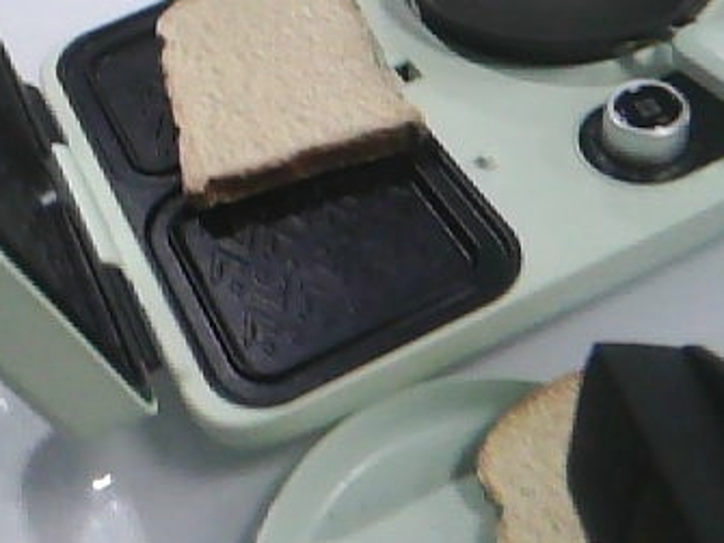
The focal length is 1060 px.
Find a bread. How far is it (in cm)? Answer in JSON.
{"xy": [284, 89], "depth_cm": 47.6}
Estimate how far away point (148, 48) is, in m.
0.538
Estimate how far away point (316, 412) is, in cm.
40.4
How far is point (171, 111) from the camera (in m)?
0.506
